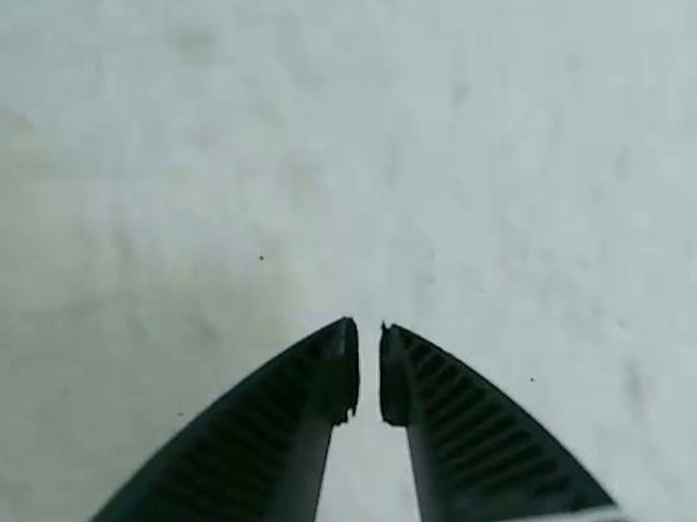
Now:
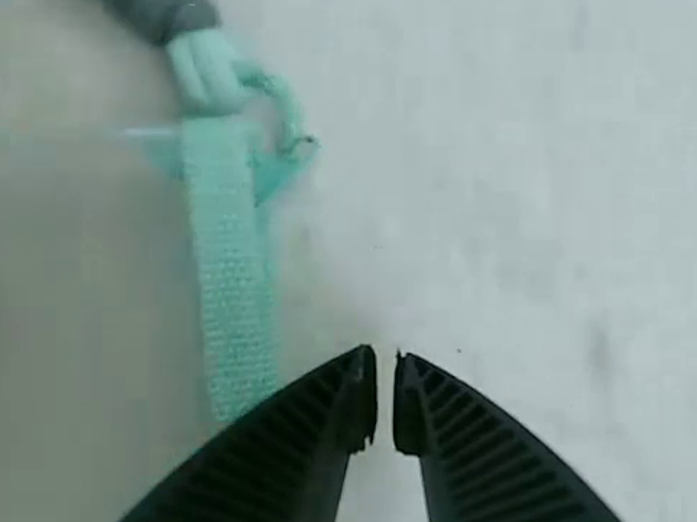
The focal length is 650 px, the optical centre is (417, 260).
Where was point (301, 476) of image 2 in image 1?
on the gripper
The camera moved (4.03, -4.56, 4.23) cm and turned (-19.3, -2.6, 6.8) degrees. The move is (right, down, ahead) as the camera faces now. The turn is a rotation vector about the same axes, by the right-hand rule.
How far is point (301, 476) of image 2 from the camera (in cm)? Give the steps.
Same point in image 1: it moves with the camera, so can't triangulate
Depth by eye ≈ 9.4 cm
